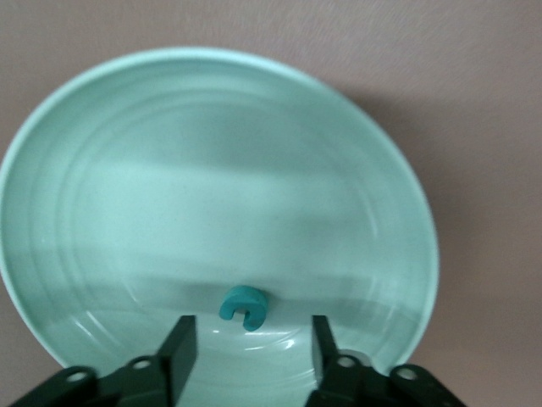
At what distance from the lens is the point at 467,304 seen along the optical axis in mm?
174

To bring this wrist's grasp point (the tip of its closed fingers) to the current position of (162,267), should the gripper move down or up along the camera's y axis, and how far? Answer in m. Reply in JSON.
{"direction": "up", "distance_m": 0.031}

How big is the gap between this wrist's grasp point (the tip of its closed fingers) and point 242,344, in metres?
0.027

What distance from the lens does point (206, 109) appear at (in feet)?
0.445

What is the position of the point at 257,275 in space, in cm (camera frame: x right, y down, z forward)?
(-0.8, 3.5, 16.7)

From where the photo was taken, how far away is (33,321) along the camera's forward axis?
16.1cm

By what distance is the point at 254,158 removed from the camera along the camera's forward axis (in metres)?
0.144

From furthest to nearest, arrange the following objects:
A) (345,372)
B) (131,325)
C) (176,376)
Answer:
1. (131,325)
2. (176,376)
3. (345,372)

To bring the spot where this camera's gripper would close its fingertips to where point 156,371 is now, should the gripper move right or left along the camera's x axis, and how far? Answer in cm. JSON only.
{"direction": "left", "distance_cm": 2.9}

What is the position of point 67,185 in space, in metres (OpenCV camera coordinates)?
(-0.093, -0.010, 0.147)

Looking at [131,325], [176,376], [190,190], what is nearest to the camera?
[176,376]

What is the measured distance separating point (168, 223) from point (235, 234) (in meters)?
0.033

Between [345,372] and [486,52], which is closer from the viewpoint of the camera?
[345,372]

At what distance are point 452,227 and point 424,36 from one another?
0.087m

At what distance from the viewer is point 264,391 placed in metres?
0.189

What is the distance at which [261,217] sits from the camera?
0.510 ft

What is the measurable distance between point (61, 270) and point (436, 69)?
0.197 metres

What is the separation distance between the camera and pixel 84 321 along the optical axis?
0.574 ft

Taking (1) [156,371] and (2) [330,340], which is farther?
(2) [330,340]

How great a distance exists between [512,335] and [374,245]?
0.103 meters

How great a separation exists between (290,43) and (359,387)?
0.128 metres

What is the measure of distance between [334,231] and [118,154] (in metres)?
0.105

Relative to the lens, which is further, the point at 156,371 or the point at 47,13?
the point at 47,13

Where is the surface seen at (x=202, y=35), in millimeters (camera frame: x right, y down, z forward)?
(-29, -71, 134)

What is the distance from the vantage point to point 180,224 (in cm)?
15.9

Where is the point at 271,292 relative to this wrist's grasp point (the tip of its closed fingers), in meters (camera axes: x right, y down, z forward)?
(0.009, -0.018, 0.006)

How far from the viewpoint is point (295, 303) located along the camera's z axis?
6.79 inches
